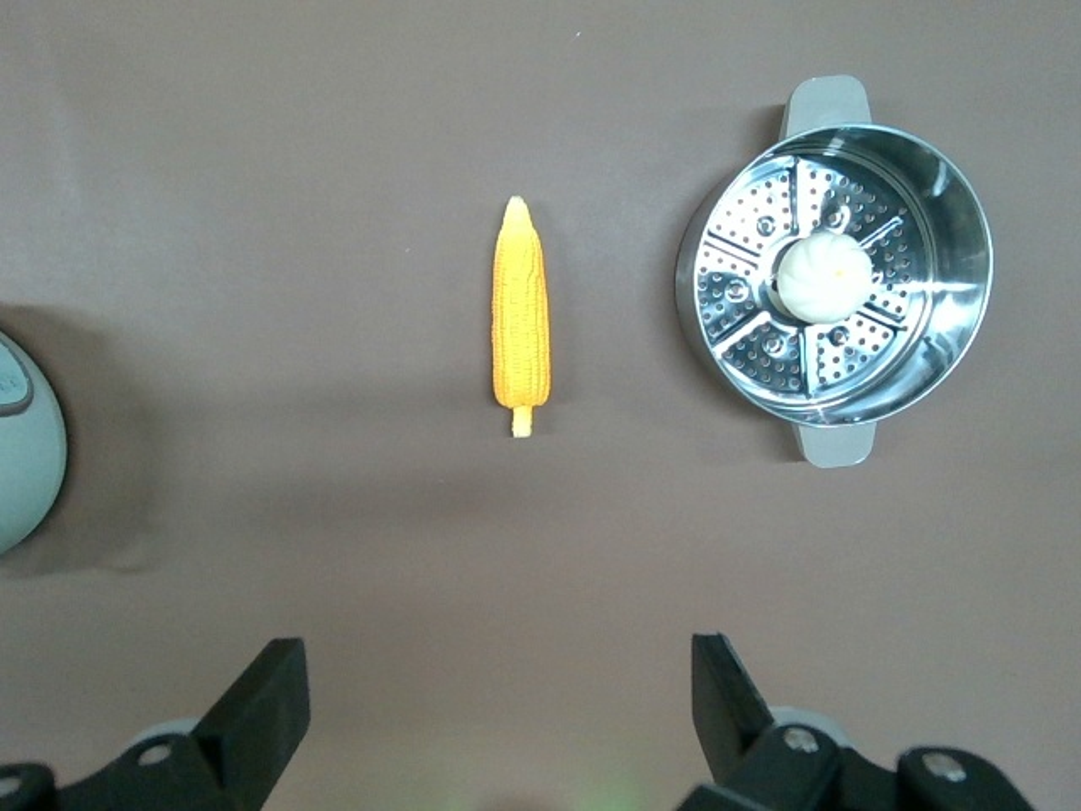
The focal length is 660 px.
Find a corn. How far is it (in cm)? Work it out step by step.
Location: (519, 291)
Endpoints: (515, 196), (524, 436)
Size in pixels = √((524 - 515)² + (436 - 196)²) = 240 px
True size ≈ 21.1 cm
Depth = focal length × true size / size in pixels = 660 × 21.1 / 240 = 58.0 cm
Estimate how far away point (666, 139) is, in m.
0.569
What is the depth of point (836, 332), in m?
0.597
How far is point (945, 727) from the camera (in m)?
0.670
